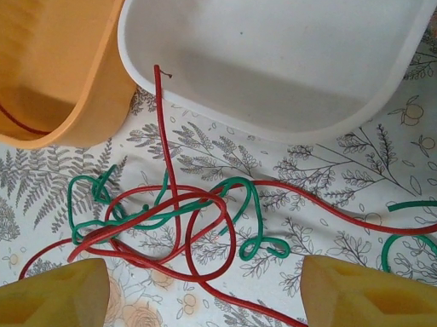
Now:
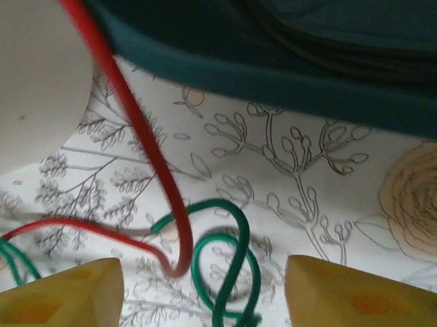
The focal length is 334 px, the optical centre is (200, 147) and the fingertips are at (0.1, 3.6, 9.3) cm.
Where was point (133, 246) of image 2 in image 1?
[340, 221]
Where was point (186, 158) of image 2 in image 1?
[407, 178]
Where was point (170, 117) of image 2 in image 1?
[405, 149]
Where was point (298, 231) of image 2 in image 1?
out of view
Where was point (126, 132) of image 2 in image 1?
[367, 148]
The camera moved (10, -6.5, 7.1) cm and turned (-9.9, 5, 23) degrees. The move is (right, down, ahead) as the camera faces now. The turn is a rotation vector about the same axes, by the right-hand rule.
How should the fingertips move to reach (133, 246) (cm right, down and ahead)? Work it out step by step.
Same point in image 1: (340, 221)
Lens distortion: small
Without the rotation = (340, 221) rotated by (9.9, -5, -23) degrees = (312, 110)
Disparity in x = 312 - 133 = 179 px
Pixels from centre = 312 - 200 = 112 px
Depth = (focal length × move right - pixels from centre × move ahead) / disparity = (334 × 10 - 112 × 7.1) / 179 = (3340 - 795.2) / 179 = 2544.8 / 179 = 14.2 cm
Right of the camera = (x - centre x) × depth / focal length = (133 - 200) × 14.2 / 334 = -2.8 cm
Down from the camera = (y - centre y) × depth / focal length = (246 - 147) × 14.2 / 334 = 4.2 cm
From the fingertips = (right, down, depth) - fingertips = (-2.8, 4.2, 14.2) - (0.1, 3.6, 9.3) = (-2.9, 0.6, 4.9) cm
Between the fingers? no
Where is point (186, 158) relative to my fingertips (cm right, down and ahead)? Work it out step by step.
Same point in image 1: (407, 178)
Lens distortion: small
Without the rotation = (407, 178) rotated by (9.9, -5, -23) degrees = (357, 46)
Disparity in x = 357 - 186 = 171 px
Pixels from centre = 357 - 200 = 157 px
Depth = (focal length × move right - pixels from centre × move ahead) / disparity = (334 × 10 - 157 × 7.1) / 171 = (3340 - 1114.7) / 171 = 2225.3 / 171 = 13.0 cm
Right of the camera = (x - centre x) × depth / focal length = (186 - 200) × 13.0 / 334 = -0.5 cm
Down from the camera = (y - centre y) × depth / focal length = (158 - 147) × 13.0 / 334 = 0.4 cm
From the fingertips = (right, down, depth) - fingertips = (-0.5, 0.4, 13.0) - (0.1, 3.6, 9.3) = (-0.6, -3.2, 3.7) cm
Between the fingers? no
